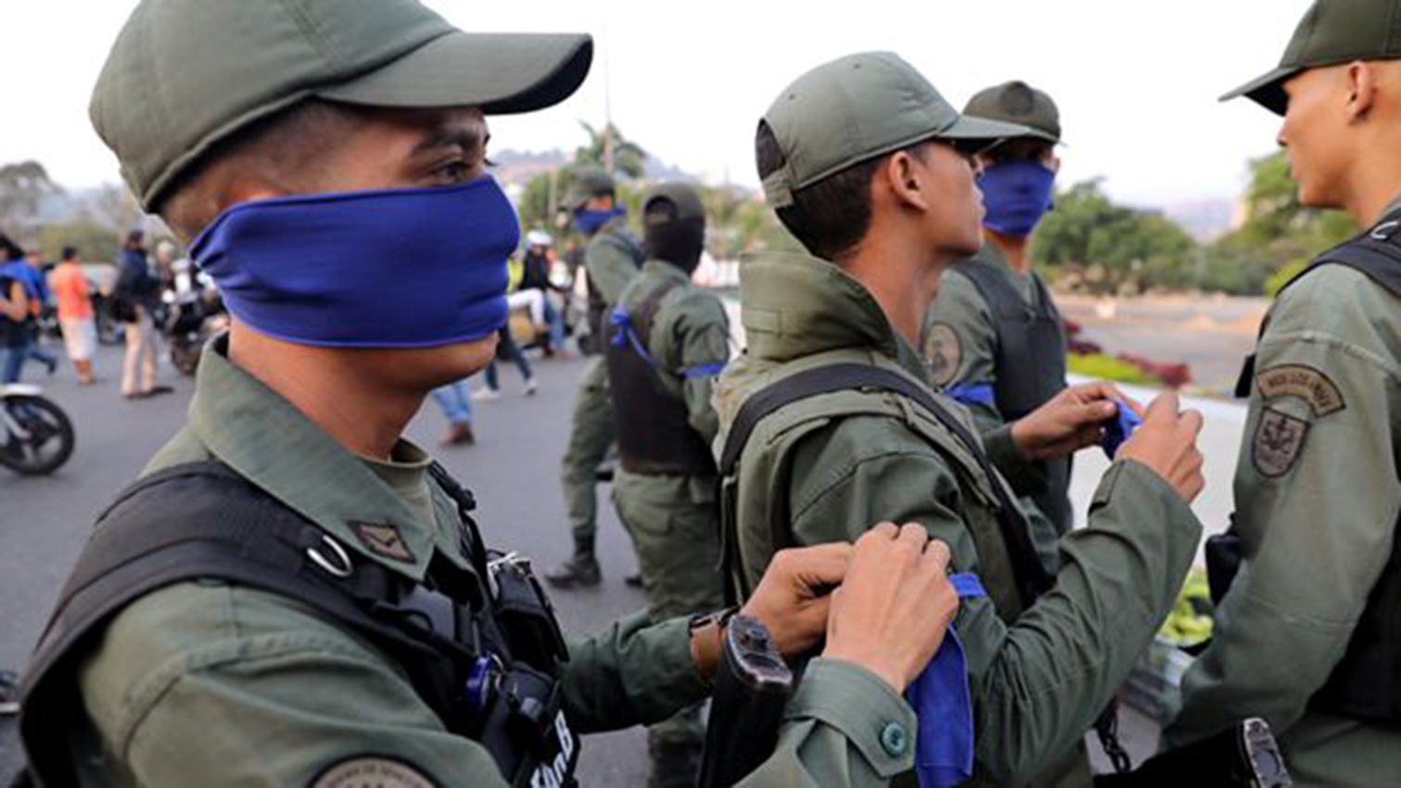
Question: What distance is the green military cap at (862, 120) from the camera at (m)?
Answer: I'd estimate 1.083 m.

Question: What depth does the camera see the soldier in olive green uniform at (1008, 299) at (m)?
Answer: About 1.676 m.

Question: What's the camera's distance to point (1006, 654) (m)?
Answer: 0.925 m from the camera.

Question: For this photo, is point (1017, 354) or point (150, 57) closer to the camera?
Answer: I'd say point (150, 57).

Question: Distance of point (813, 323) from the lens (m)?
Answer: The camera is 1.065 m from point (813, 323).

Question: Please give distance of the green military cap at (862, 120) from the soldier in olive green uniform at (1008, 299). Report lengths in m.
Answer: Close to 0.681 m.

